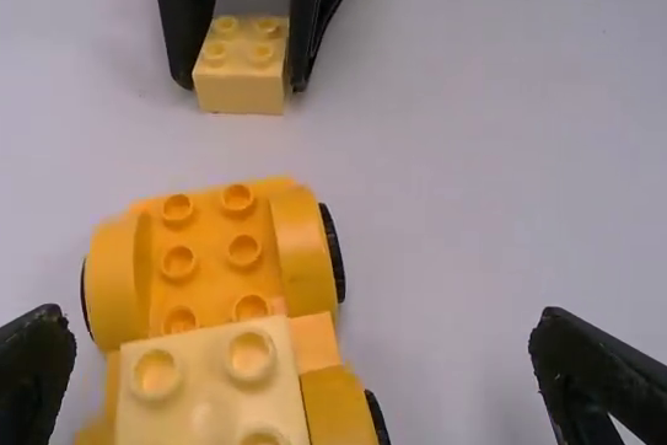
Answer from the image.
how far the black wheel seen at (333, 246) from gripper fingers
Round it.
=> roughly 0.03 m
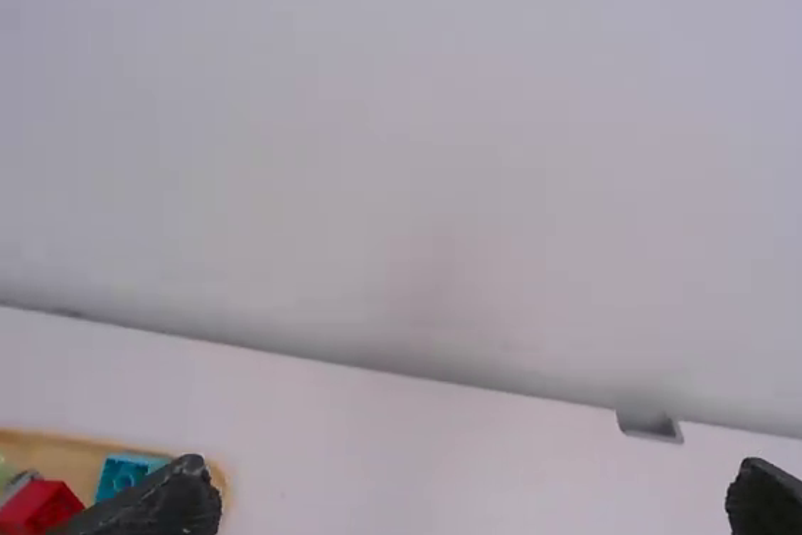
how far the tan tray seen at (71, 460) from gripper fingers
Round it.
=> roughly 0.44 m
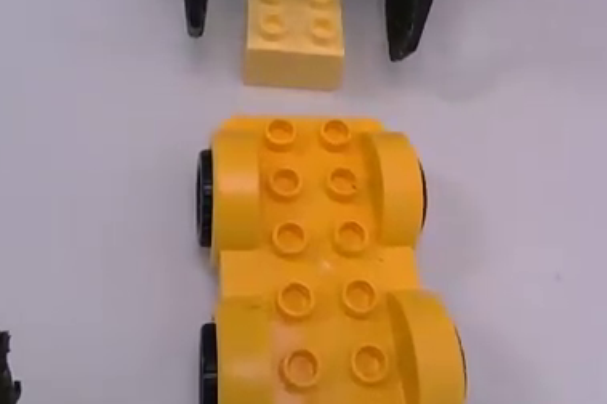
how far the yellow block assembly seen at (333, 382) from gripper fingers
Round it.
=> roughly 0.05 m
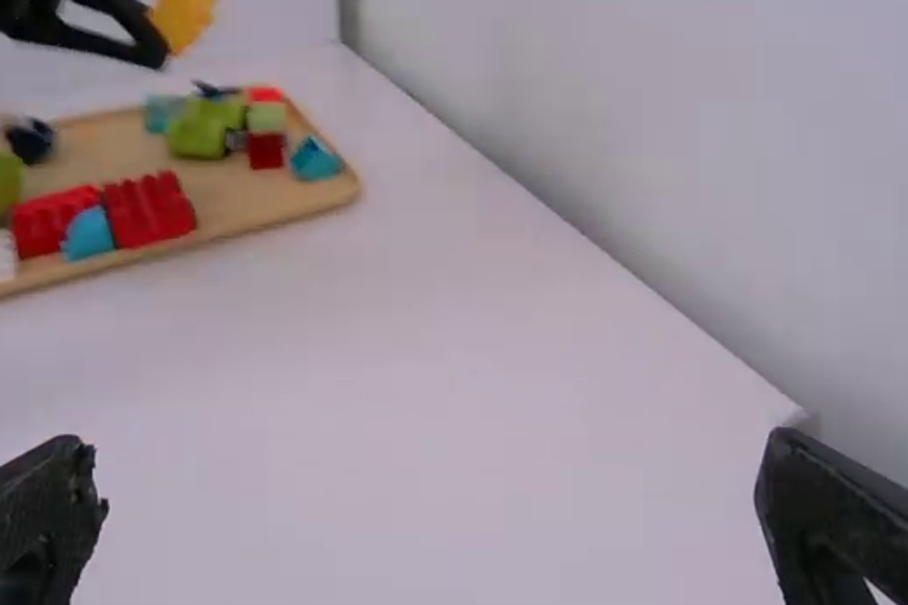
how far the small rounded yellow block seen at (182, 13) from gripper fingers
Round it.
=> roughly 0.32 m
